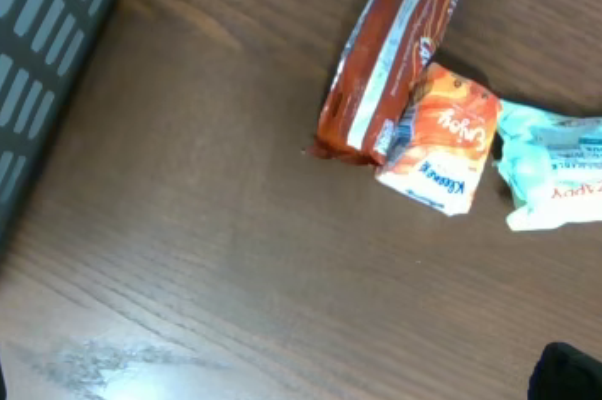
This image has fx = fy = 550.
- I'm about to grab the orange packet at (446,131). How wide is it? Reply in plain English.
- The estimated width of the orange packet at (446,131) is 5 centimeters.
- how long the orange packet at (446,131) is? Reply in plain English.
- In real life, the orange packet at (446,131) is about 7 centimeters long.
